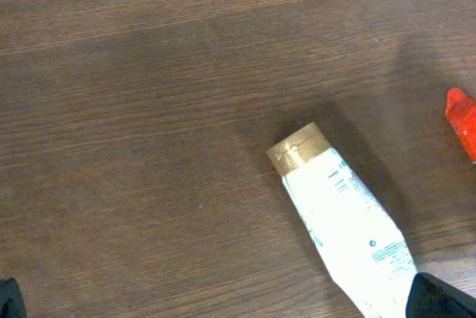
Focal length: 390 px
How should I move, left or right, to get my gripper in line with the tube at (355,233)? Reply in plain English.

The tube at (355,233)? right.

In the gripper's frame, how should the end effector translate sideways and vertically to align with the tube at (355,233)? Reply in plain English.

Go 10.7 cm to the right and 11.4 cm down.

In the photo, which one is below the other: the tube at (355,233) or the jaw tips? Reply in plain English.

In the photo, the jaw tips are below the tube at (355,233).

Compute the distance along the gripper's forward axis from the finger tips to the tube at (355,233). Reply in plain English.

That'd be 17.9 cm.

